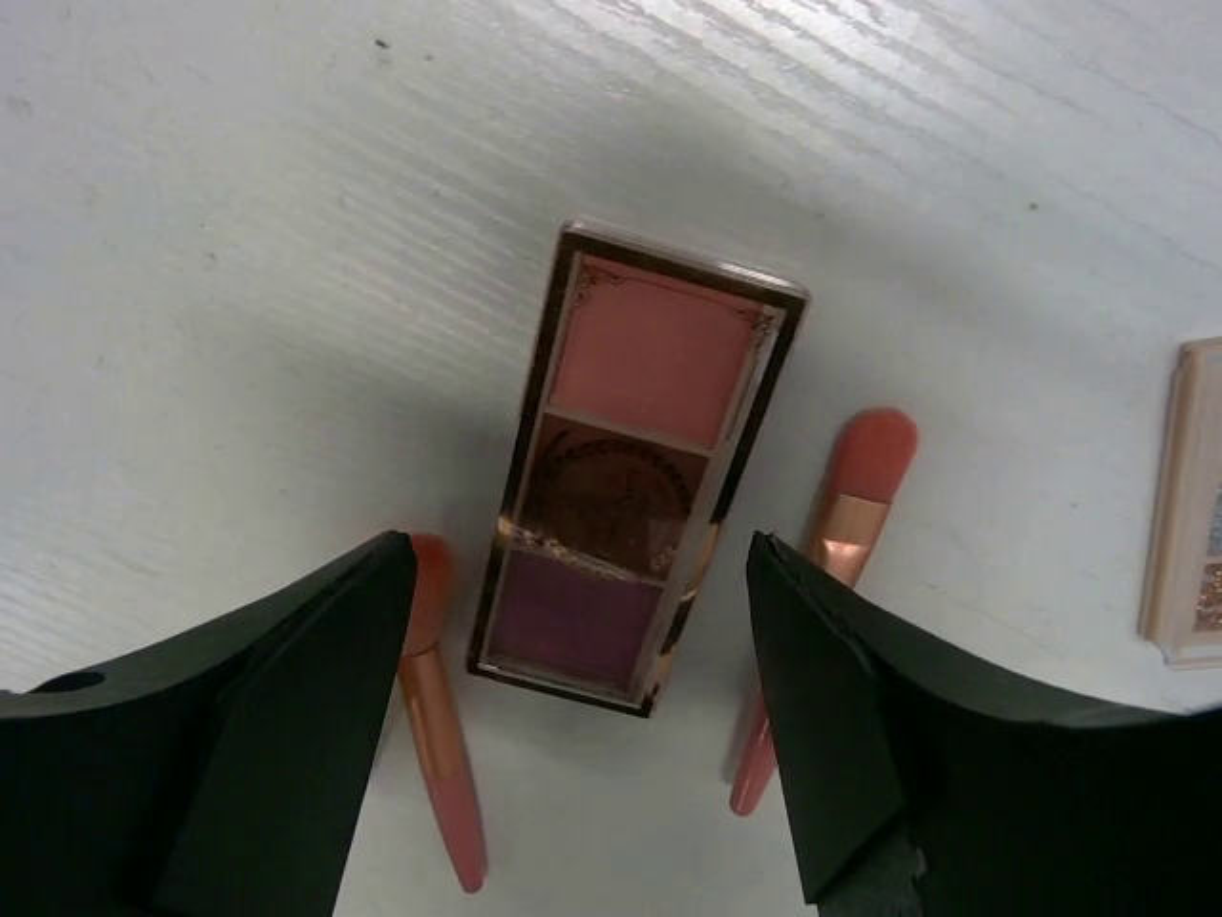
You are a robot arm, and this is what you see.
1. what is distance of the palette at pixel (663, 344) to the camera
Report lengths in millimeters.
Somewhere near 141 mm.
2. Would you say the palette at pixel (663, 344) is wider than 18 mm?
Yes
